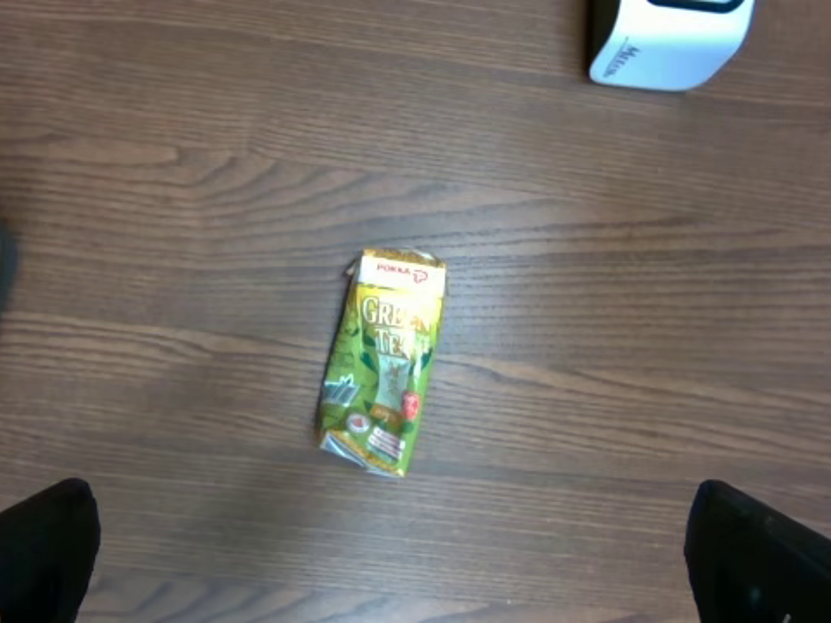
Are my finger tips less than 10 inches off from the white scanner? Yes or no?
no
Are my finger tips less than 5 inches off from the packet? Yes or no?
no
